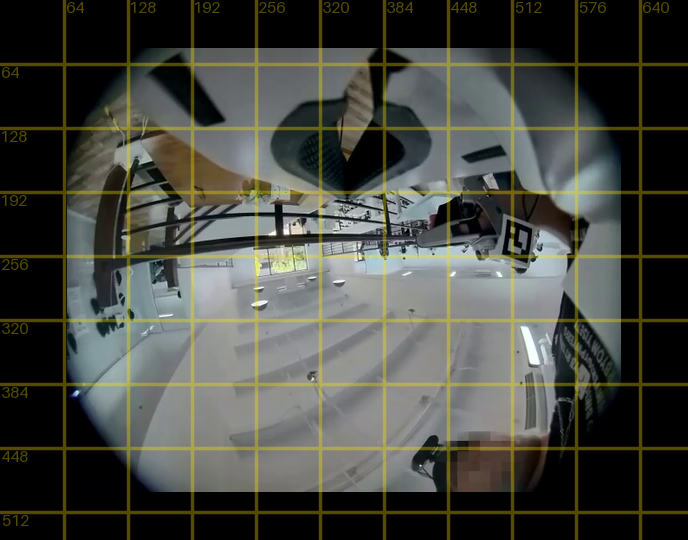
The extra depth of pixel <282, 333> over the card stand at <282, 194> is 334 centimetres.
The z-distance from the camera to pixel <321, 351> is 312 centimetres.
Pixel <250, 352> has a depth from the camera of 313 centimetres.
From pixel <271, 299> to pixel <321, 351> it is 393 centimetres.
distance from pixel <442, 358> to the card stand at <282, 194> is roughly 376 centimetres
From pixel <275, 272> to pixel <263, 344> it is 355 centimetres.
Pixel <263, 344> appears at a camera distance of 348 centimetres.
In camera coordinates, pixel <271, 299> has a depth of 572 centimetres.
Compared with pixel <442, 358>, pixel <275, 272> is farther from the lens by 401 centimetres.
